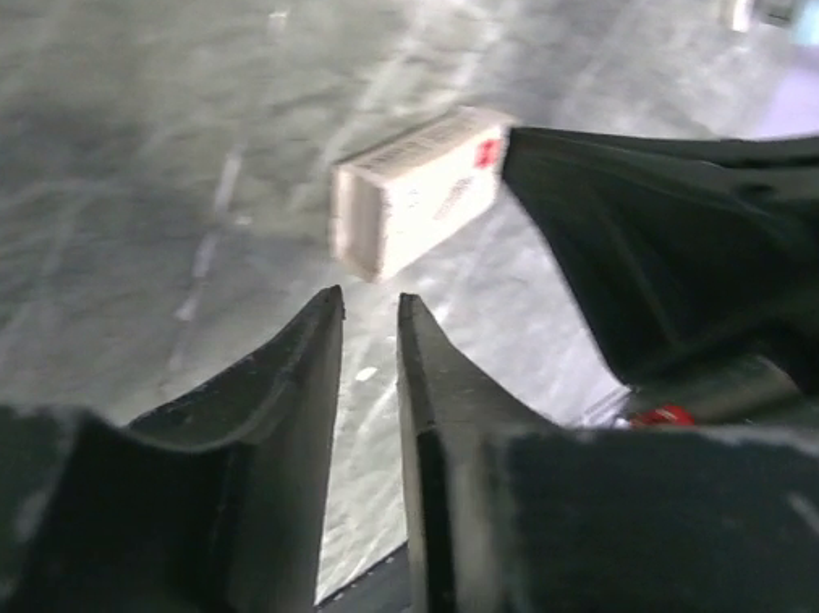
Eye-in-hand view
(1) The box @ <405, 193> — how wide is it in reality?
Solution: 3.3 cm
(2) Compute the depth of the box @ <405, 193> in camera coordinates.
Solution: 15.9 cm
